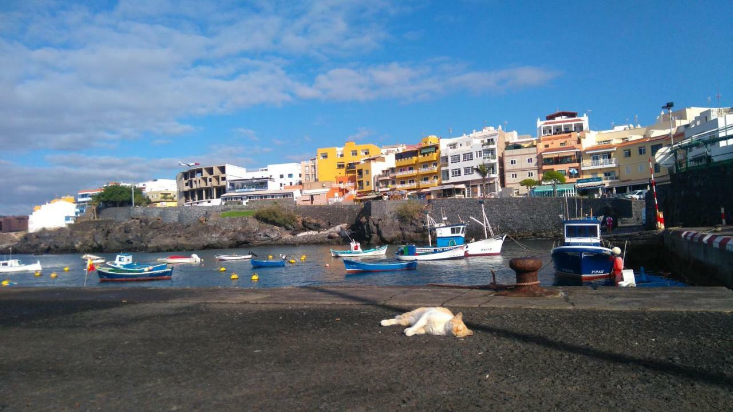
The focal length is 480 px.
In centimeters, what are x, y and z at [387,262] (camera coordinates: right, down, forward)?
(163, 430, 3681)

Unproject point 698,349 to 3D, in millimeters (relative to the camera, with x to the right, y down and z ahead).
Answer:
(3882, 1681, 5672)

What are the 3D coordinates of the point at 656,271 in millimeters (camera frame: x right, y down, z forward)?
(16467, 3739, 27531)

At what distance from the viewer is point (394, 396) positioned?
15.5ft

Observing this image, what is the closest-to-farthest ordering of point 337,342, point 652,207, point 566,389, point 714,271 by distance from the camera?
1. point 566,389
2. point 337,342
3. point 714,271
4. point 652,207

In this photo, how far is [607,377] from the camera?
496 centimetres

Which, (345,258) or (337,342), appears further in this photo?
(345,258)

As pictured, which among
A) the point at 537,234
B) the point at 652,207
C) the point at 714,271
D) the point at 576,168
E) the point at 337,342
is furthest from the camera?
the point at 576,168

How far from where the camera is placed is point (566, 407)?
4312 millimetres

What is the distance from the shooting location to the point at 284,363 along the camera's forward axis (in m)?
5.99

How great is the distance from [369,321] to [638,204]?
194ft

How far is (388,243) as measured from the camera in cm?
6556

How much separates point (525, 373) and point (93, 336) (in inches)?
276

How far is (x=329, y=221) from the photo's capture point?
7888 cm

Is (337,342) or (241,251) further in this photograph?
(241,251)

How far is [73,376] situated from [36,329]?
417cm

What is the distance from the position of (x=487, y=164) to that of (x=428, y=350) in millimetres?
75012

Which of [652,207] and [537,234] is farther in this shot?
[537,234]

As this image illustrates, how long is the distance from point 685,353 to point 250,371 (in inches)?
198

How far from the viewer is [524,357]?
18.8 feet

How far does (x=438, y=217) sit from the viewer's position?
6581cm

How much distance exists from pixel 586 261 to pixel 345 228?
54113 mm

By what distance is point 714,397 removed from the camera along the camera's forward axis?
4.34 metres
